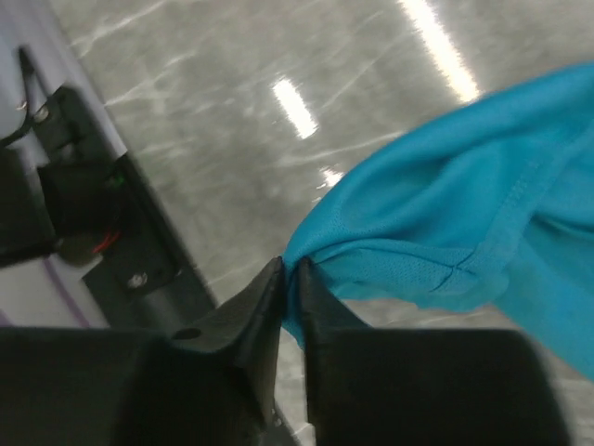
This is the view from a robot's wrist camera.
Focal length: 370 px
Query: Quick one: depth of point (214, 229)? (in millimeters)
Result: 310 mm
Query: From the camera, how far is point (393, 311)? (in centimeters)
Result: 27.1 cm
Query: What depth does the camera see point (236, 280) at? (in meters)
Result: 0.313 m
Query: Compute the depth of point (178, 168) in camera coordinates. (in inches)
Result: 12.2 in
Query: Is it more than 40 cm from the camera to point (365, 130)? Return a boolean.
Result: false
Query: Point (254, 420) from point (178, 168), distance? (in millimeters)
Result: 264 mm
